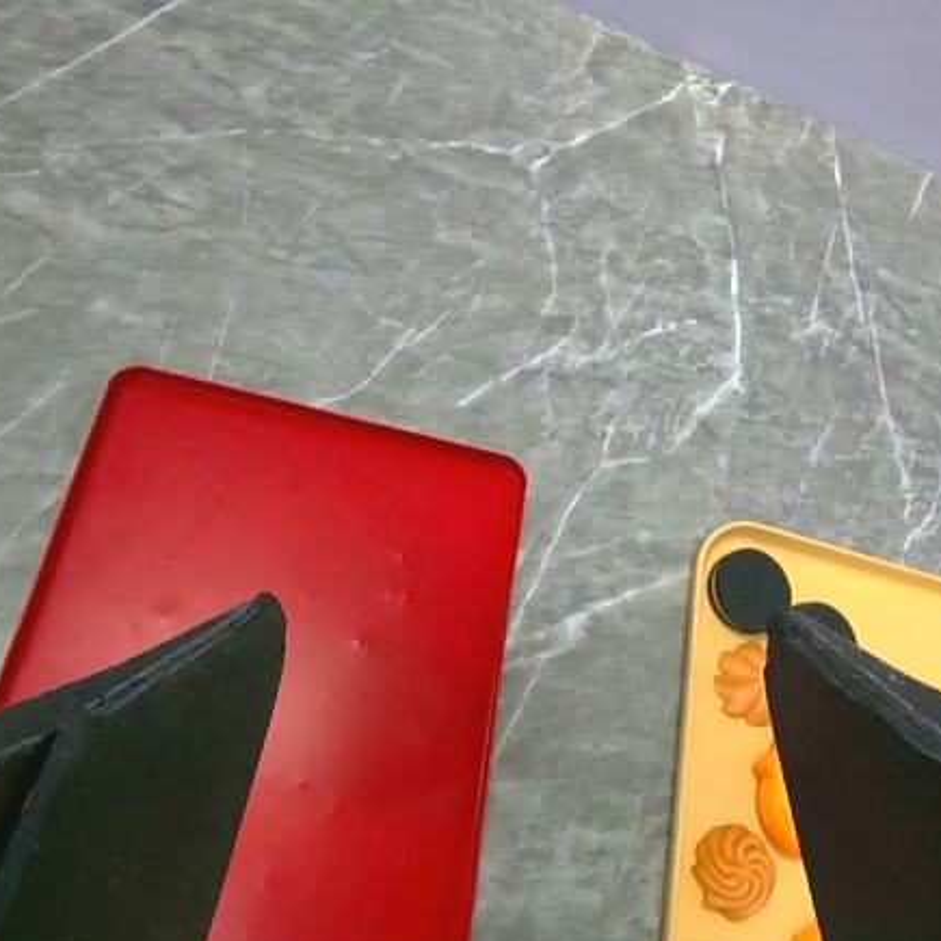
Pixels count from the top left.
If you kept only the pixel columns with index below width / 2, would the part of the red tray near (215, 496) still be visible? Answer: yes
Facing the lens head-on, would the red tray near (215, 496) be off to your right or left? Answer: right
